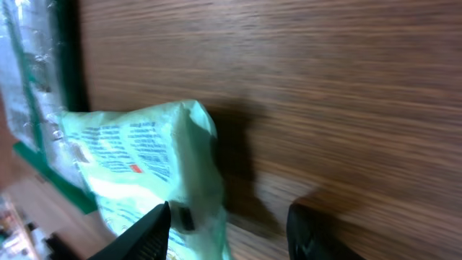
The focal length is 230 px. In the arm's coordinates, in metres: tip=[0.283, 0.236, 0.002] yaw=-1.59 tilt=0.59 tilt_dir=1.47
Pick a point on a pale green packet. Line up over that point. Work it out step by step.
Pale green packet: at (141, 149)
Where the gripper would land: (246, 196)
Gap right in the image ≈ -0.039 m
Gap up in the image ≈ 0.022 m
Image right, in the arm's axes = (cos(yaw), sin(yaw)) = (cos(-1.59), sin(-1.59)) = (-0.019, -1.000)
Image up, in the arm's axes = (-sin(yaw), cos(yaw)) = (1.000, -0.019)
Move = gap right × image right + gap up × image up = -0.039 × (-0.019, -1.000) + 0.022 × (1.000, -0.019) = (0.023, 0.039) m
New position = tip + move = (0.283, 0.236) + (0.023, 0.039) = (0.306, 0.275) m
Distance to move = √(0.023² + 0.039²) = 0.045 m
Already lined up (within 0.02 m)? 0.045 ≥ 0.02, so no
